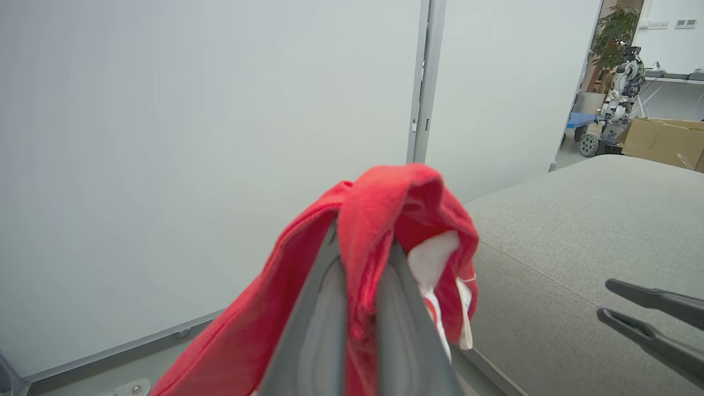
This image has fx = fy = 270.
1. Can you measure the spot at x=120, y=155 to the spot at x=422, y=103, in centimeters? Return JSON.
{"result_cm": 70.3}
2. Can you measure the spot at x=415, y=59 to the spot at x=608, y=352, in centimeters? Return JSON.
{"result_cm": 69.1}
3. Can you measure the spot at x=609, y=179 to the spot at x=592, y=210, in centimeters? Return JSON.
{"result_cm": 26.5}
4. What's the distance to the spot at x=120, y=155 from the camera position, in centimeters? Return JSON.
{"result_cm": 43.4}
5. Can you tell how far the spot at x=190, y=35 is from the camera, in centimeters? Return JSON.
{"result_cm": 42.3}
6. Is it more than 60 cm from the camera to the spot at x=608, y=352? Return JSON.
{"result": false}
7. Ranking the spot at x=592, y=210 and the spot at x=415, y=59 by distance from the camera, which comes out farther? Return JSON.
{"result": "spot at x=415, y=59"}
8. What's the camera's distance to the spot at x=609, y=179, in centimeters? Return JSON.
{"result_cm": 71.3}
